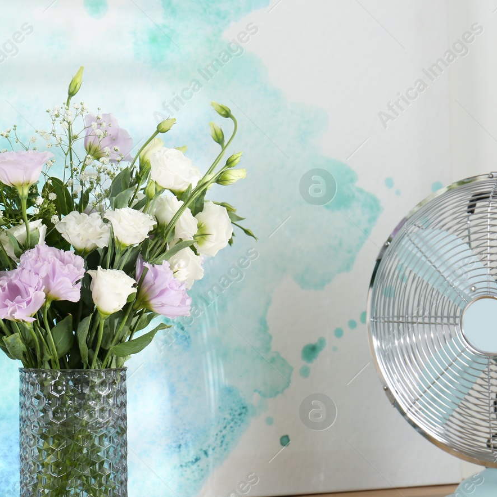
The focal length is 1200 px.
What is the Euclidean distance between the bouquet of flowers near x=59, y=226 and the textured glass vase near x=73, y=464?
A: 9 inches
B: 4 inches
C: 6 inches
A
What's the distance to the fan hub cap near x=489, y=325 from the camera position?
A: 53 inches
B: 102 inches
A
